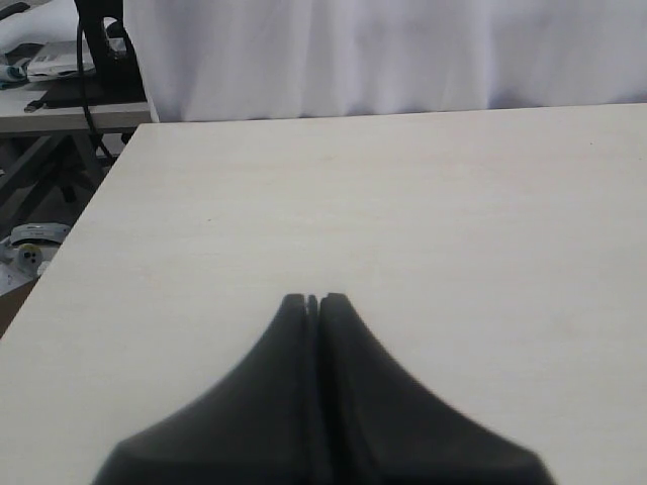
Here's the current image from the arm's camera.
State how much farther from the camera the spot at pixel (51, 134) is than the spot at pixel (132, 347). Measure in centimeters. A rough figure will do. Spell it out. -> forty centimetres
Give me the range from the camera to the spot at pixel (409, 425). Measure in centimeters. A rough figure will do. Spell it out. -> six centimetres
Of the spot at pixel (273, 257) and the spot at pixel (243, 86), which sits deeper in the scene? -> the spot at pixel (243, 86)
